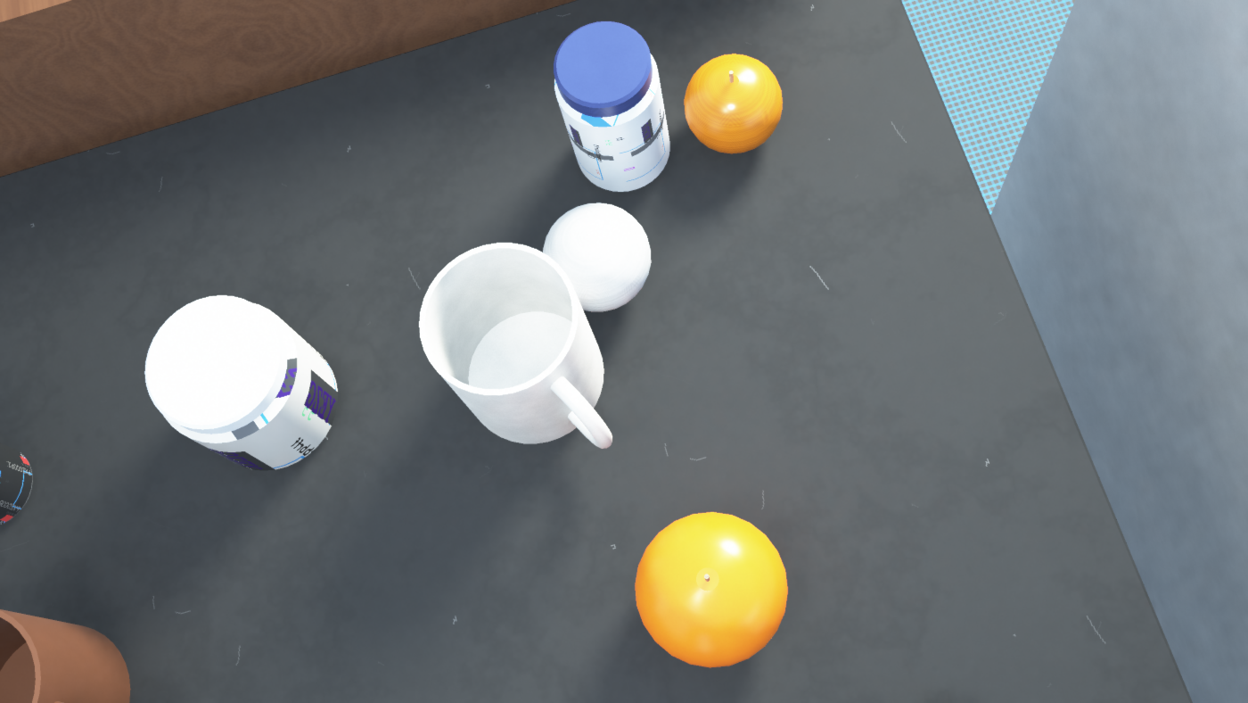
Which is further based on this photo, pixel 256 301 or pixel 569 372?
pixel 256 301

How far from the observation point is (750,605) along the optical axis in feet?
2.158

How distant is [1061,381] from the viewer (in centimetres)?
142.4

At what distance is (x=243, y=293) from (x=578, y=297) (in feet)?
0.778

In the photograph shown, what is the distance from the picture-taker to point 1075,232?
48.89 inches

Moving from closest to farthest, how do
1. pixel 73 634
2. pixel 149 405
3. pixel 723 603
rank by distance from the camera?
pixel 723 603 → pixel 73 634 → pixel 149 405

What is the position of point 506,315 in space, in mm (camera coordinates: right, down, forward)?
(-74, -23, 792)

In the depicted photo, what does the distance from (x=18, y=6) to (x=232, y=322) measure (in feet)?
0.815

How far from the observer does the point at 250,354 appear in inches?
27.84

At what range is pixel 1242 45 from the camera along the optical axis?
0.836 meters

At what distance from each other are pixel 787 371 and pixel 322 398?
285 millimetres

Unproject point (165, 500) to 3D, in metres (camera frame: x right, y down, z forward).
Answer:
(-0.289, 0.094, 0.789)

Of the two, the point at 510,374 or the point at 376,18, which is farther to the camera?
the point at 376,18

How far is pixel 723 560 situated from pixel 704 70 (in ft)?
1.019

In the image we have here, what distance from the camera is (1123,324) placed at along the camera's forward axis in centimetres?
118.8

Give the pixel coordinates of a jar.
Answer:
(241, 383)

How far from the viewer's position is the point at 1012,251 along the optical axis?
1461 mm

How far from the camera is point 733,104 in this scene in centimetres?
76.9
